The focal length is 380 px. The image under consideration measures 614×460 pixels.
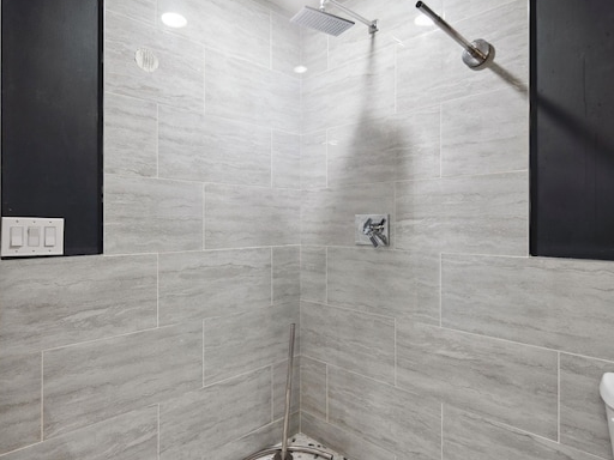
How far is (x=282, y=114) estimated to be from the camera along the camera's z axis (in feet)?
5.99

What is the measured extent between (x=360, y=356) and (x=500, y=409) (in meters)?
0.57

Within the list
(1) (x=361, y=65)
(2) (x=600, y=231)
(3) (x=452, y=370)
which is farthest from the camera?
(1) (x=361, y=65)

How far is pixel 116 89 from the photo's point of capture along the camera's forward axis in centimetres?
128

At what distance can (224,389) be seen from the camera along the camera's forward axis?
62.1 inches

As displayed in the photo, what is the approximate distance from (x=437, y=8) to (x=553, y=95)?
54 centimetres

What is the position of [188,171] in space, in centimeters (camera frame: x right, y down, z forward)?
(-46, -23, 147)

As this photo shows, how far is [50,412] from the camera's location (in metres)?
1.13

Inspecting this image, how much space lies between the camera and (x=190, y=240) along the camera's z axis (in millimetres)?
1473

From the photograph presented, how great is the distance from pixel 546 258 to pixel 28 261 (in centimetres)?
155

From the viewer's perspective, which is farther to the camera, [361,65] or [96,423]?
[361,65]

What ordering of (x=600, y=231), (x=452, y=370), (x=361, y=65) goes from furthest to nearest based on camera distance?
(x=361, y=65) > (x=452, y=370) > (x=600, y=231)

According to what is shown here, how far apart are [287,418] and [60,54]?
1600 mm

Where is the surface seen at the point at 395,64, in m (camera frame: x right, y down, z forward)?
(0.35, -0.66, 1.54)

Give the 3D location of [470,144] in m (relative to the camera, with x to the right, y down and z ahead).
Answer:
(0.56, -0.29, 1.32)

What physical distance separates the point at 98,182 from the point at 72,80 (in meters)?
0.32

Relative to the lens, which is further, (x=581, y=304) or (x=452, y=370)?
(x=452, y=370)

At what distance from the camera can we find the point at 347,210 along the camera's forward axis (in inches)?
67.0

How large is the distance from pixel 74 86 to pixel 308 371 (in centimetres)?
153

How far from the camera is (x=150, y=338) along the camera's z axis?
1356 mm

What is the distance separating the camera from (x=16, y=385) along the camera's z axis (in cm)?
107

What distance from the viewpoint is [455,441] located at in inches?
52.9

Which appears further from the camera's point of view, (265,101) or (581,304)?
(265,101)
